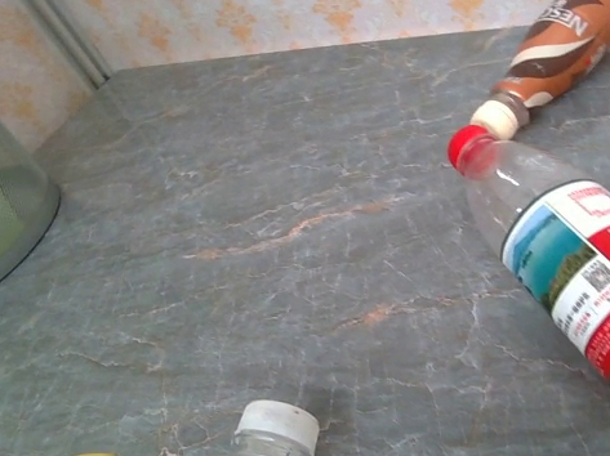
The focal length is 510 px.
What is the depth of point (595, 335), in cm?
22.0
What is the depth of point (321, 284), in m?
0.346
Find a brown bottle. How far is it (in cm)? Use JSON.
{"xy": [579, 26], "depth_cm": 35.7}
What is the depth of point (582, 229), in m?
0.236
